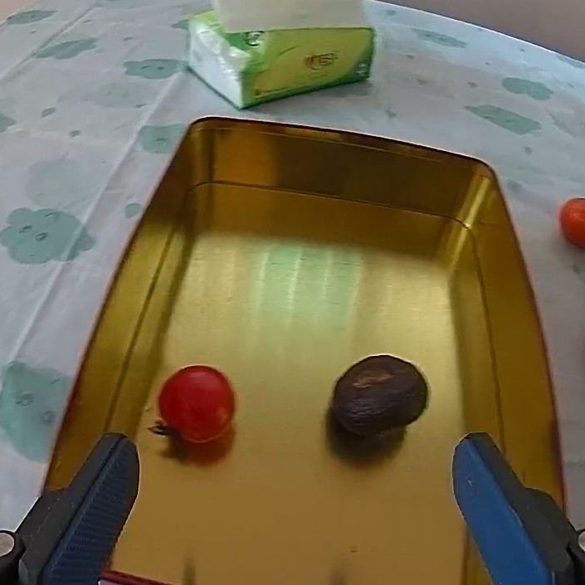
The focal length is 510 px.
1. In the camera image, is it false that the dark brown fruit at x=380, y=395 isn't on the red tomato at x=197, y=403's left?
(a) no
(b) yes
a
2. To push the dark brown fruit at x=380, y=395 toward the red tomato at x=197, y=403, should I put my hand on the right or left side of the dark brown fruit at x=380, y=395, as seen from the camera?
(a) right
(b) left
a
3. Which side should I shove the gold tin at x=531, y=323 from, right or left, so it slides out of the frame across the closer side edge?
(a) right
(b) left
b
